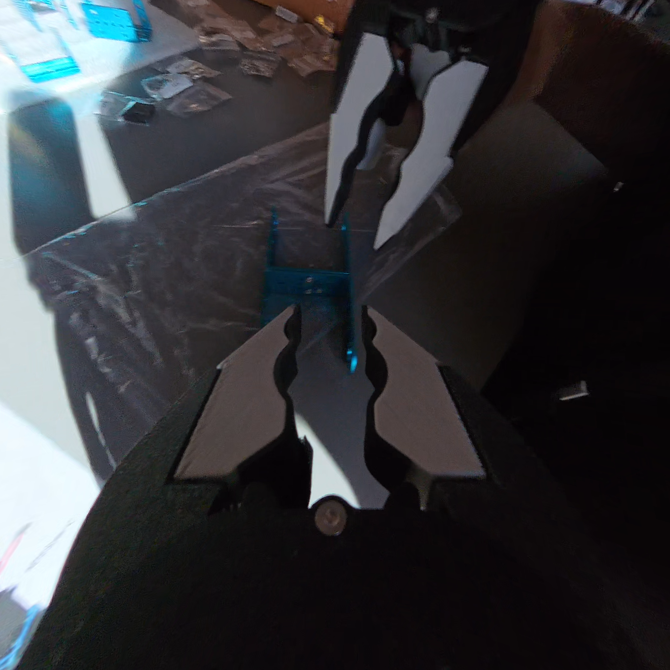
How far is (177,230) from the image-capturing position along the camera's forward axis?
21.3 centimetres

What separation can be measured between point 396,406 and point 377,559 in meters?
0.04

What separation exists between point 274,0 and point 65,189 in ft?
1.30

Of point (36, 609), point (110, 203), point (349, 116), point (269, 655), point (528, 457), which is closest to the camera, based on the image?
point (269, 655)

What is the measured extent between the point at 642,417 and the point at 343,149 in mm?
207

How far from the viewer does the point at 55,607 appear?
0.148 feet

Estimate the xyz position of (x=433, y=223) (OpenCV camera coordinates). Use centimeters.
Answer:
(8.8, -9.9, 25.1)

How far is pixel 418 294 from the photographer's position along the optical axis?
0.22m

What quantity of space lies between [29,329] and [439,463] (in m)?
0.23

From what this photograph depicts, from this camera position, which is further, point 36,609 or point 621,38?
point 621,38

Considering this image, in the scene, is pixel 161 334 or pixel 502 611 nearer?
pixel 502 611

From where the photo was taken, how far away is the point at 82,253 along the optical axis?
0.642 ft

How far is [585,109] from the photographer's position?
26.6 centimetres

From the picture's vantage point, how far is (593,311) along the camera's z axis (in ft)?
0.57

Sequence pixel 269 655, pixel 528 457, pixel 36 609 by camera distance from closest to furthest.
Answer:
pixel 269 655
pixel 528 457
pixel 36 609

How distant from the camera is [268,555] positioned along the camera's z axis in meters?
0.05

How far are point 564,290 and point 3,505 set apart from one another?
1.167 feet

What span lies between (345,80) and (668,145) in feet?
0.93

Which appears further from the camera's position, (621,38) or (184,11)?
(184,11)

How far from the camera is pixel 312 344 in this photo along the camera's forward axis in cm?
18.9

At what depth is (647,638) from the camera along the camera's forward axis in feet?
0.36

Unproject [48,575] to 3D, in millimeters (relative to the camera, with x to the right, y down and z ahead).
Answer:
(-127, 107, 126)

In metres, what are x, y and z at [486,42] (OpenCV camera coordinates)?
(0.074, -0.142, 0.137)
